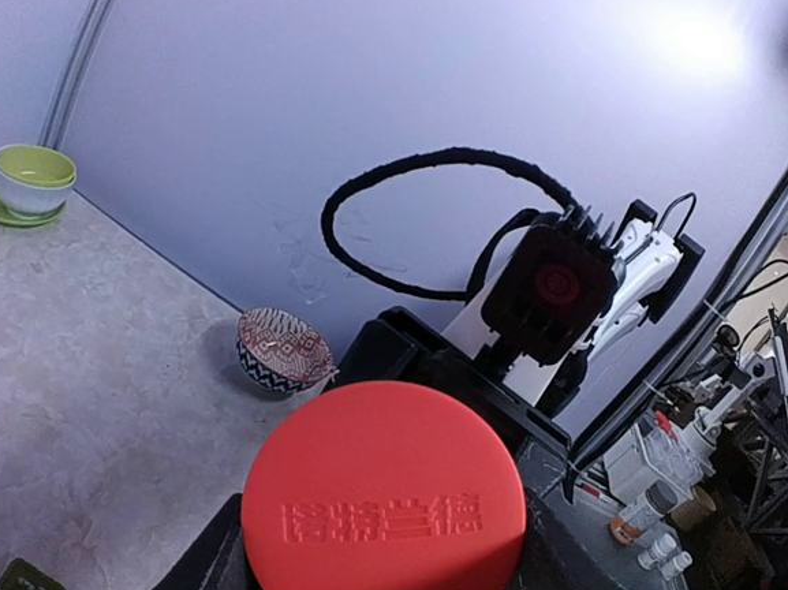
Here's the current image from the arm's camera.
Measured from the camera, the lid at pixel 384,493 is 75 mm away.
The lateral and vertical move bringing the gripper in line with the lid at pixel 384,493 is 0 mm right and 22 mm up.
